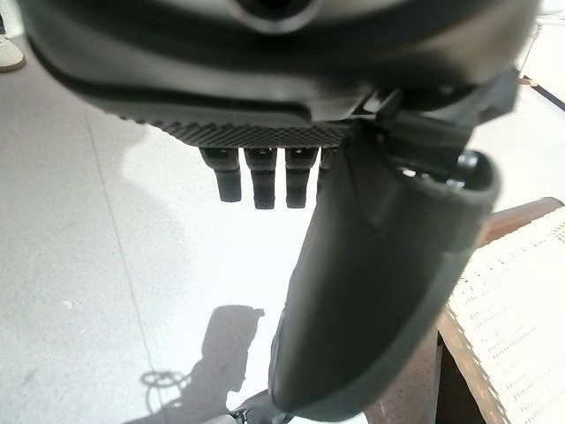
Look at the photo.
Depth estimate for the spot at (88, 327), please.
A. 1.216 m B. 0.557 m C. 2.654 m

B

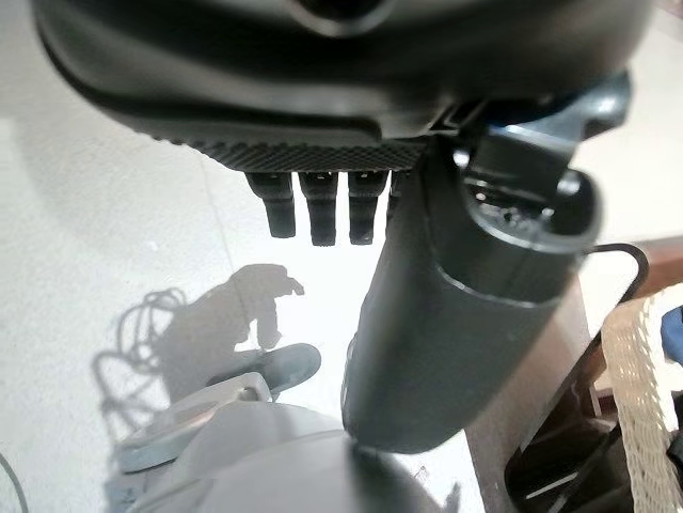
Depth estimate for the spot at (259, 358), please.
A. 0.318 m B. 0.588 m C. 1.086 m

B

